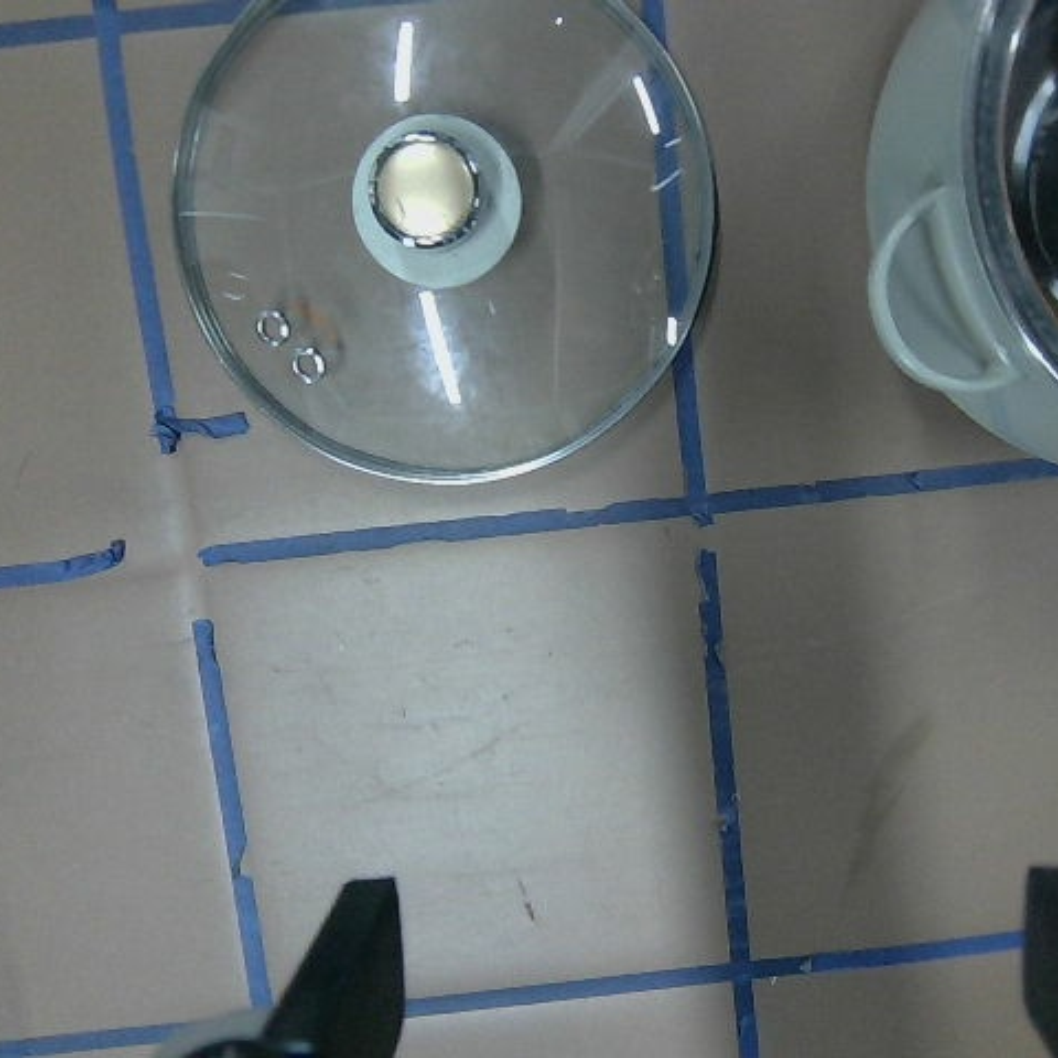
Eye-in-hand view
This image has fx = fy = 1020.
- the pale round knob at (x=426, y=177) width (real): 1.6 inches
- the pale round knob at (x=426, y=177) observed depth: 15.7 inches
